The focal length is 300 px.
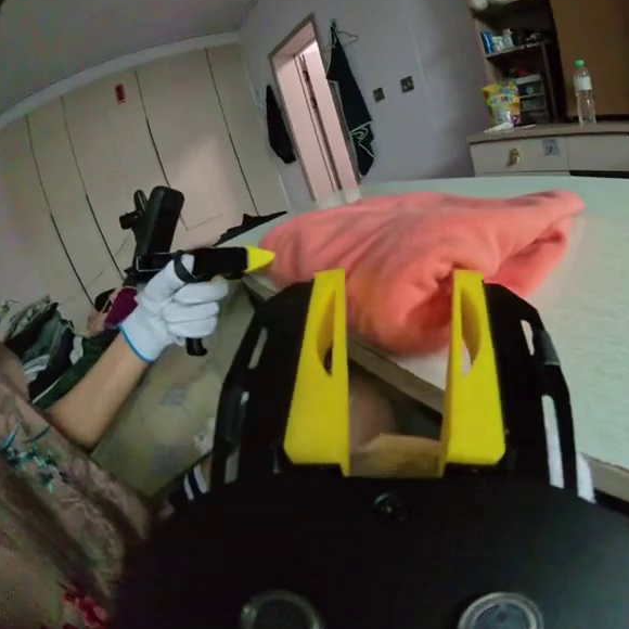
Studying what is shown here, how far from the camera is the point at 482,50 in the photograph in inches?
38.56

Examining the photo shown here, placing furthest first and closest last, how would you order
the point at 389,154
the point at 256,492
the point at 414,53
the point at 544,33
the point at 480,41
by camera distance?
the point at 389,154 > the point at 414,53 > the point at 480,41 > the point at 544,33 > the point at 256,492

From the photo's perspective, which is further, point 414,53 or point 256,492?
point 414,53

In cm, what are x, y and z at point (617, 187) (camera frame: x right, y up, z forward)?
(41.1, 16.9, 25.3)

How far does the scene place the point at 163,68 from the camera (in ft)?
8.73

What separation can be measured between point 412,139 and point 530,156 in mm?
1221

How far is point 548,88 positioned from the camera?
0.86 m

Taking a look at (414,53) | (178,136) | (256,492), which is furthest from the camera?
(178,136)

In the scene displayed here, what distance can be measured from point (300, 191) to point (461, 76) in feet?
8.18

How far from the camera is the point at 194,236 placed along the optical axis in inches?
139.74

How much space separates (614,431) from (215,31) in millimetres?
4506

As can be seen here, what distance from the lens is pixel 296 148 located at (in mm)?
3133

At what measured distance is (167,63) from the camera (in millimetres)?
2658

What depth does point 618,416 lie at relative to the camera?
8.9 cm

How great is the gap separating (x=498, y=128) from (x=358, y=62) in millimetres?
1472

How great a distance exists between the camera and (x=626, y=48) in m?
0.41

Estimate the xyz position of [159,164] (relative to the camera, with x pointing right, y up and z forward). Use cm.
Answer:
(-183.6, 156.7, 305.2)

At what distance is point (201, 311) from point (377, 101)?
7.668 ft

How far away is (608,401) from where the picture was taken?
97mm

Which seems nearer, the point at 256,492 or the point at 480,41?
the point at 256,492

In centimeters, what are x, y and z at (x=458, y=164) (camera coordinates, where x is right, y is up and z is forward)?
(92.4, 100.1, 170.9)

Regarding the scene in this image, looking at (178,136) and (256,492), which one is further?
(178,136)

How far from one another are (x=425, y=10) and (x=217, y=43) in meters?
2.87
